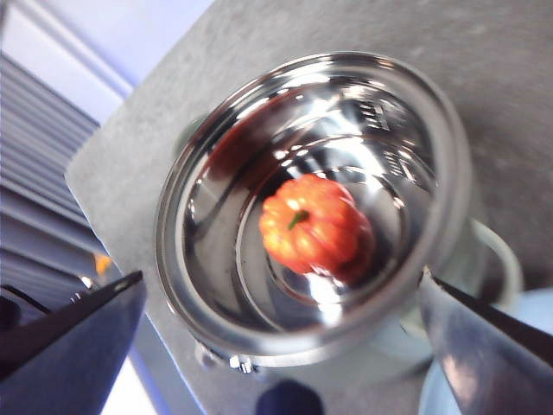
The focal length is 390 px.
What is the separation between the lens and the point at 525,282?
300 mm

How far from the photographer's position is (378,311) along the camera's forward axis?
0.211 m

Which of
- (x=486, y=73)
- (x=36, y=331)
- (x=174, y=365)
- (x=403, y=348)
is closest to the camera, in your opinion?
(x=36, y=331)

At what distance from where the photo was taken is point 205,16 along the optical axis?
0.730m

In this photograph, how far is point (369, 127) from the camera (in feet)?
1.095

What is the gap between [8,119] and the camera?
3.429 ft

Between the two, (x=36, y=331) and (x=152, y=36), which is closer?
(x=36, y=331)

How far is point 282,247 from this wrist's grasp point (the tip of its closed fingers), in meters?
0.164

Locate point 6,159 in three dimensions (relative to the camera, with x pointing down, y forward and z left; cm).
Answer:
(-12.8, 107.1, 75.9)

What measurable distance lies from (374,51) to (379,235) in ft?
0.862

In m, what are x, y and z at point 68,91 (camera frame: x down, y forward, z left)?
(-0.337, 1.146, 0.629)

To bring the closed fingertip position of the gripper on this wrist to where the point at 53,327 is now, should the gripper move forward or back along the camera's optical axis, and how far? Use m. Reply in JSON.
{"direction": "back", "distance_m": 0.054}

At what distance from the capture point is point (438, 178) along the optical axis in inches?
9.46

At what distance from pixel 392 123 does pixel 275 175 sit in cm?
12.9

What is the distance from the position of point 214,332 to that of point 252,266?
121 millimetres

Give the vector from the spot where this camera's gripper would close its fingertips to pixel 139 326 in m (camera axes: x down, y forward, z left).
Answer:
(0.006, -0.030, 0.038)

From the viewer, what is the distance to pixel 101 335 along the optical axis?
88 mm

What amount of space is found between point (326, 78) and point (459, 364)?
25.6 cm

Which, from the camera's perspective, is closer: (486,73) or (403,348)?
(403,348)

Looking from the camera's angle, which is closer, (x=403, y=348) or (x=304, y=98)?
(x=403, y=348)

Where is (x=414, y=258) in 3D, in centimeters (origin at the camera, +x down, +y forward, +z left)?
(2.9, 21.8, -7.3)

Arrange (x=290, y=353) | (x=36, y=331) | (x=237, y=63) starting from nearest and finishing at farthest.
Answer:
(x=36, y=331) → (x=290, y=353) → (x=237, y=63)

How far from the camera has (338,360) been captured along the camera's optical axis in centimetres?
25.9

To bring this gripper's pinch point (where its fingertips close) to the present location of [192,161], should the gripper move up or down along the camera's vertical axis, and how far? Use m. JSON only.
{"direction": "up", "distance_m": 0.065}

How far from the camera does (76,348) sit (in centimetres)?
8.0

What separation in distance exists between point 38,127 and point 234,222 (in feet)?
3.279

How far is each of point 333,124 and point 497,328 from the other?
283 mm
